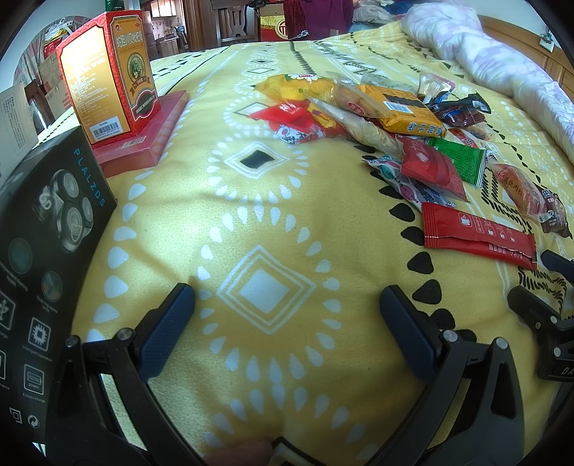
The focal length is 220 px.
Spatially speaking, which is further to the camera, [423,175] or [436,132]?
[436,132]

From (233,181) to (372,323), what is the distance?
0.390ft

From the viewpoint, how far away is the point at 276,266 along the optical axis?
0.107m

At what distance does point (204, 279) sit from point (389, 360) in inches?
3.78

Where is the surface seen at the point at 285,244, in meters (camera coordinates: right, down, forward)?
(0.001, 0.007, 0.115)

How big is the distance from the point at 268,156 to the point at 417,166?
0.348 feet

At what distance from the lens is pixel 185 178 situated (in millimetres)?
147

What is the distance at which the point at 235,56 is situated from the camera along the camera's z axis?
47.1cm

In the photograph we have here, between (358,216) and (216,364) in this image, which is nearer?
(216,364)

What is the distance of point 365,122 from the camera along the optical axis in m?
0.152

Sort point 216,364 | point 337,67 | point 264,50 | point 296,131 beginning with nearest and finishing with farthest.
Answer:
point 216,364 → point 296,131 → point 337,67 → point 264,50

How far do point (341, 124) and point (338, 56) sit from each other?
49.9 centimetres

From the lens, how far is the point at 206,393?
0.070 metres

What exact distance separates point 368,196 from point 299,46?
775mm

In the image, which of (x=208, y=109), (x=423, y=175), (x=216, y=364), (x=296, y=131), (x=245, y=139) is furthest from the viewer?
(x=208, y=109)

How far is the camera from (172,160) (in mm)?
163

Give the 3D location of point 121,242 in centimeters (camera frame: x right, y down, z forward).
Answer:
(-10.4, 0.8, 11.4)

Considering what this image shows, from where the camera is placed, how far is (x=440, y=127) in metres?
0.167

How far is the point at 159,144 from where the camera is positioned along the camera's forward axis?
0.572ft

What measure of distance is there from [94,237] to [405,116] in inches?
10.55

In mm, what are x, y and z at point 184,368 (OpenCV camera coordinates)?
(-43, 61, 76)

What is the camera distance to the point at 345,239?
11.6 cm

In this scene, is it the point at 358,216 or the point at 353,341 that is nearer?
the point at 353,341
